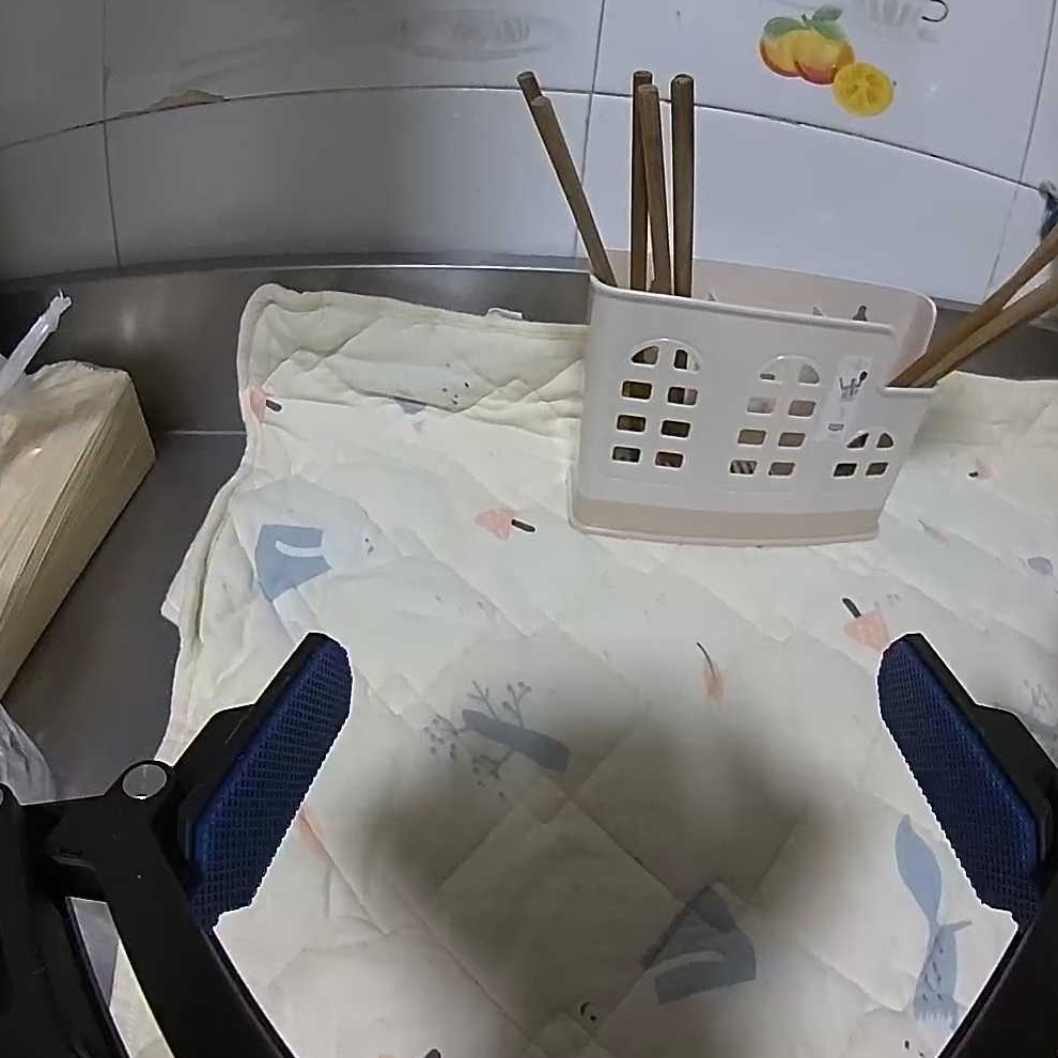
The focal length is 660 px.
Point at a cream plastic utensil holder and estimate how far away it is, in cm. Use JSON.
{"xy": [742, 417], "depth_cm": 32.2}
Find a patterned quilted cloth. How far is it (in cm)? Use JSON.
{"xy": [617, 808], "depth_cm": 22.9}
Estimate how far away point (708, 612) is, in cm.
32.4
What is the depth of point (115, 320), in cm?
34.8
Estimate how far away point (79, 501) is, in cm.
27.8
